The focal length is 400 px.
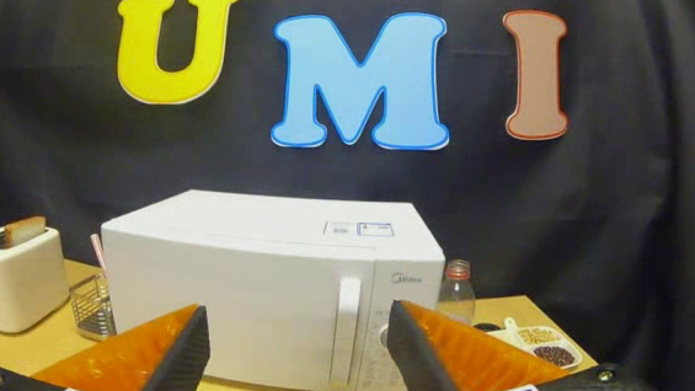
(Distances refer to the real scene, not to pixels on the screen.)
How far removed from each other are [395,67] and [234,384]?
0.658 m

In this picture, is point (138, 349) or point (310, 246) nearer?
point (138, 349)

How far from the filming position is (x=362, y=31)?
71.2cm

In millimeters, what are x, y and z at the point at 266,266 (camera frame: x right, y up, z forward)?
(-83, -86, 411)

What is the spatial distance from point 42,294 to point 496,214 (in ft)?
2.799

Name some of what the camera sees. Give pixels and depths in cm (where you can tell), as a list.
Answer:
- small bottle (455, 290): 44.9 cm
- small wire rack (95, 304)
- white toaster (9, 280): 43.3 cm
- white microwave (267, 282): 41.3 cm

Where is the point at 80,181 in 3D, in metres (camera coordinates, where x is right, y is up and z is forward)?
(-0.619, 0.021, 0.794)

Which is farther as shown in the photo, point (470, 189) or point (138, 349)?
point (470, 189)

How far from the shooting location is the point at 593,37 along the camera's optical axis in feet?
2.240

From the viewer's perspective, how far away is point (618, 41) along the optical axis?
0.677 m

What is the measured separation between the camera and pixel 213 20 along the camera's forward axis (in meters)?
0.729

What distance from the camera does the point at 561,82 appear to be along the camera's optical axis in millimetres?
709

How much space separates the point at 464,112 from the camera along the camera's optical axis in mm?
723

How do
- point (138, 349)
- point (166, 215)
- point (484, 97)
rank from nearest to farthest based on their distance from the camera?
point (138, 349)
point (166, 215)
point (484, 97)

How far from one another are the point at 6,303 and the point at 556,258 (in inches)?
40.11

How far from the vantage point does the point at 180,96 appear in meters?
0.753

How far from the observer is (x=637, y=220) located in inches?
29.13

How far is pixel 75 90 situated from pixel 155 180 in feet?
1.079
